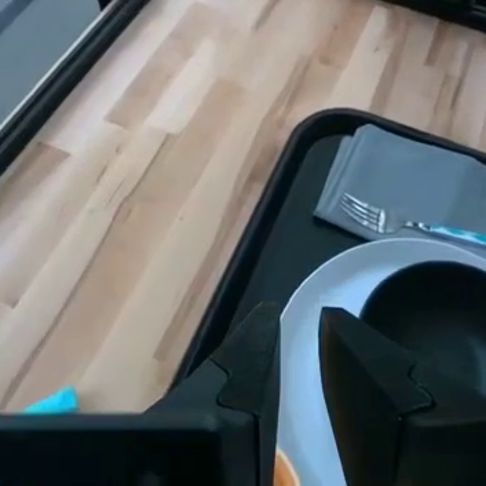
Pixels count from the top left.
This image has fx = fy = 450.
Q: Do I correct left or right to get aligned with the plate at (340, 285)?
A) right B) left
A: A)
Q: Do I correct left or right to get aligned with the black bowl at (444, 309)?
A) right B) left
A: A)
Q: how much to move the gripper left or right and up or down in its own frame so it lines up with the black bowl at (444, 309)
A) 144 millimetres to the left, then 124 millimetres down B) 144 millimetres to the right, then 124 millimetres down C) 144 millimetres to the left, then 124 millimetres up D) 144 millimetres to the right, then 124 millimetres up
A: B)
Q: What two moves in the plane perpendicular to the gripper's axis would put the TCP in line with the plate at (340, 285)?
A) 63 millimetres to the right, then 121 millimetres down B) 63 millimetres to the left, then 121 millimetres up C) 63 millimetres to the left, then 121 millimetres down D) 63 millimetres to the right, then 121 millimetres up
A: A)
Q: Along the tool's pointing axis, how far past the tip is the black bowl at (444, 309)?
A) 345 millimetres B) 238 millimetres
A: B)
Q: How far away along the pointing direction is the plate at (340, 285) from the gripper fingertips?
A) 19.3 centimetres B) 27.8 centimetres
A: B)
